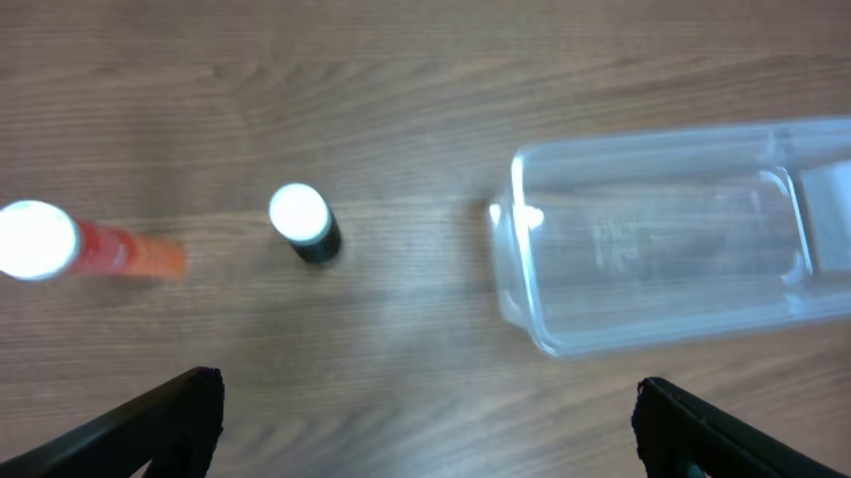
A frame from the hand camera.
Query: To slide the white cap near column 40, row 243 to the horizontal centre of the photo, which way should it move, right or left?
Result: right
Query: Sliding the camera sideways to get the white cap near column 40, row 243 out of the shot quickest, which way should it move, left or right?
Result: right
